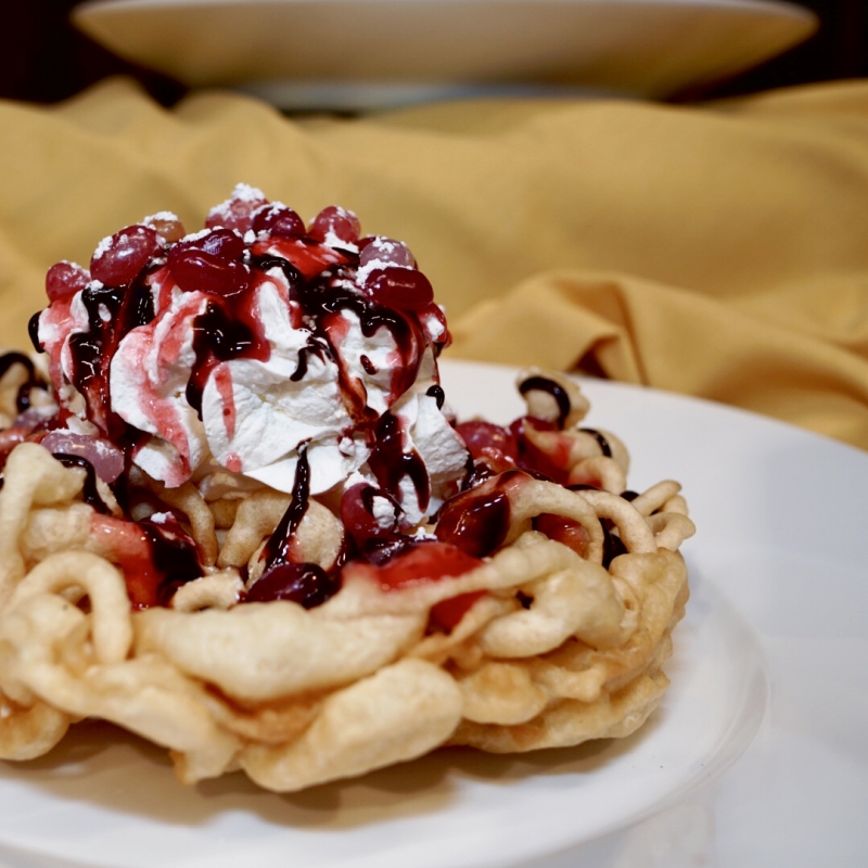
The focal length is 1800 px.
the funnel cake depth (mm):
363
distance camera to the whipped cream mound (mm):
357
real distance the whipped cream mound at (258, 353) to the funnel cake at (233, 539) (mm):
38
